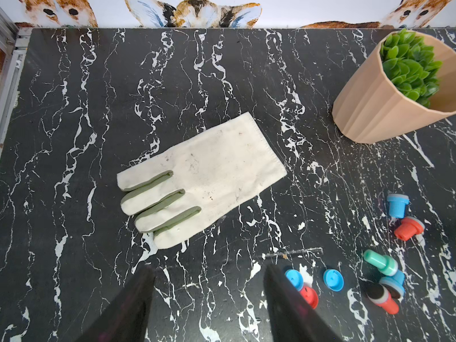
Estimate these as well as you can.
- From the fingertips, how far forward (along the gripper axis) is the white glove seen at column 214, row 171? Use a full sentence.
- The gripper's remaining advance to be level with the white glove seen at column 214, row 171 is 21.5cm.
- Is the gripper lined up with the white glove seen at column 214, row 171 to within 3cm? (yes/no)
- No
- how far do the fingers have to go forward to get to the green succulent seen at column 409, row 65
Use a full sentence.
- In the gripper's forward direction, the gap from the tips to the green succulent seen at column 409, row 65 measures 22.6cm.
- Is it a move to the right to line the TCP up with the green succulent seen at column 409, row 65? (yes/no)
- Yes
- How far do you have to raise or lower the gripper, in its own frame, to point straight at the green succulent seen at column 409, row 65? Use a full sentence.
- In gripper coordinates, the vertical correction needed to align with the green succulent seen at column 409, row 65 is 8.6cm up.
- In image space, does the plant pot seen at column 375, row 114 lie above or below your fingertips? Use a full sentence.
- In the camera image, the plant pot seen at column 375, row 114 is above the fingertips.
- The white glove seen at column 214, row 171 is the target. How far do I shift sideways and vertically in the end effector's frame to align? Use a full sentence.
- To center the white glove seen at column 214, row 171 on the tool axis, the gripper moves 0.5cm right and 6.0cm down.
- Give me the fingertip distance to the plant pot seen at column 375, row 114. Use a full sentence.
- The plant pot seen at column 375, row 114 is located 33.6cm from the end effector's fingertips.
